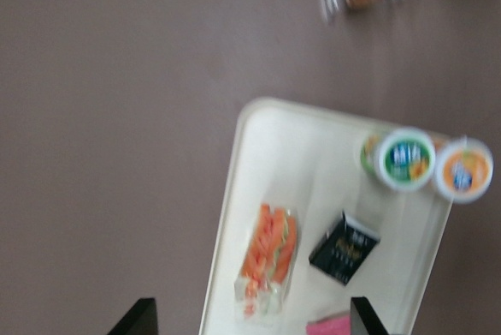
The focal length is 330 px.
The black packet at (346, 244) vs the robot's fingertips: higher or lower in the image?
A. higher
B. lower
A
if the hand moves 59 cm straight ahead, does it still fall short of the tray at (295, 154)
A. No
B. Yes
A
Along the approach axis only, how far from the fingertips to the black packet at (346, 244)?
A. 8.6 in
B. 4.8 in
A
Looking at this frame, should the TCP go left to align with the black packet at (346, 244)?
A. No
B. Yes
A
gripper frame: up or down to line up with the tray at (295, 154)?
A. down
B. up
B
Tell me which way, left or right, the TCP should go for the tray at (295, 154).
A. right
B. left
A
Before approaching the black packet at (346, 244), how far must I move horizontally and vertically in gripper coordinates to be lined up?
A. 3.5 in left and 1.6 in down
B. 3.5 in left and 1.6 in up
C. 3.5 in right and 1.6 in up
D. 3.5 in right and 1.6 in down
D
